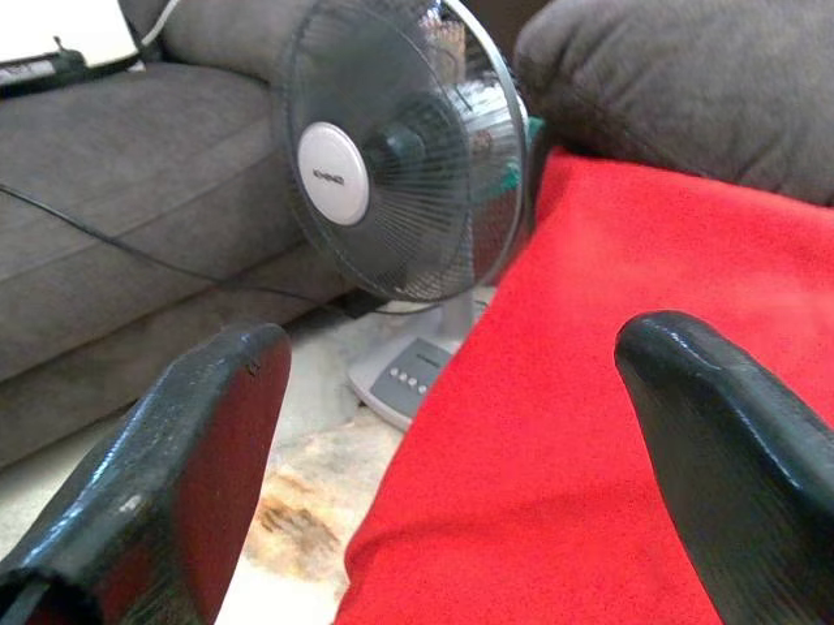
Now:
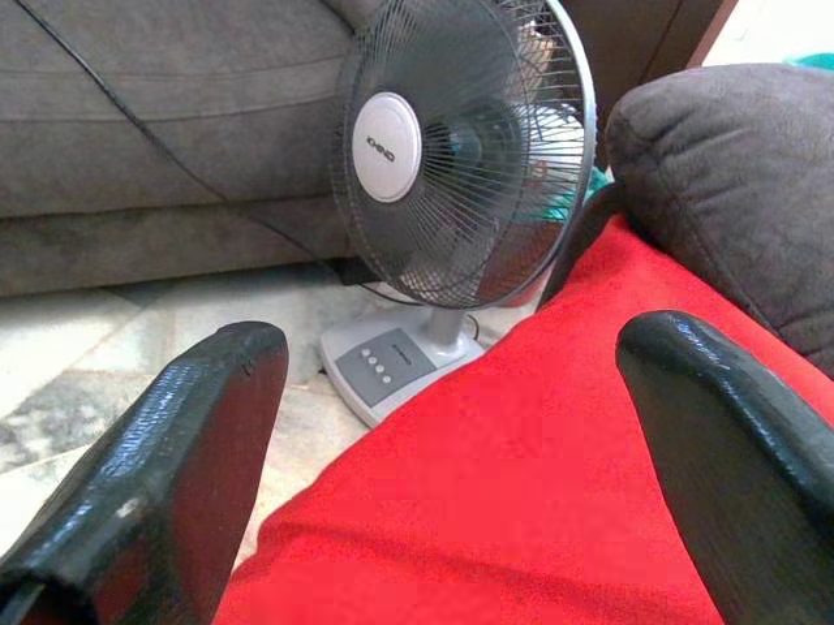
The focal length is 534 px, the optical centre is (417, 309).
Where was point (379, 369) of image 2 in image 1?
[412, 382]
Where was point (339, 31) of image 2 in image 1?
[258, 91]
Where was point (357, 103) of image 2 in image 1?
[295, 146]
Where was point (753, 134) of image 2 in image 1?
[640, 19]
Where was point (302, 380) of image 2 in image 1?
[346, 419]
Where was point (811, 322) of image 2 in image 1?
[759, 166]
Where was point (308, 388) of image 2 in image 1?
[354, 425]
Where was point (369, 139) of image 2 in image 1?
[315, 172]
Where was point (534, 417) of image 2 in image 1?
[544, 356]
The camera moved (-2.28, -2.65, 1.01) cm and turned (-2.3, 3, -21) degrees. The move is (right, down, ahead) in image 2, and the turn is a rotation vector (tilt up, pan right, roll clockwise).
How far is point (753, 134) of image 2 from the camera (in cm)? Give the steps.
Match in image 1: (640, 19)
Lens distortion: small
Without the rotation = (640, 19) rotated by (2.3, -3, 21) degrees = (704, 93)
Parallax in x = 704 - 753 = -49 px
Pixels from centre = 704 - 417 = 287 px
Depth = (focal length * move right - pixels from centre * move ahead) / parallax = (534 * (-2.28) - 287 * 1.01) / (-49) = (-1217.52 - 289.87) / (-49) = -1507.39 / (-49) = 30.8 cm
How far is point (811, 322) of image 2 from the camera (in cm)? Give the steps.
Match in image 1: (759, 166)
Lens distortion: small
Without the rotation = (759, 166) rotated by (2.3, -3, 21) degrees = (755, 273)
Parallax in x = 755 - 811 = -56 px
Pixels from centre = 755 - 417 = 338 px
Depth = (focal length * move right - pixels from centre * move ahead) / parallax = (534 * (-2.28) - 338 * 1.01) / (-56) = (-1217.52 - 341.38) / (-56) = -1558.9 / (-56) = 27.8 cm
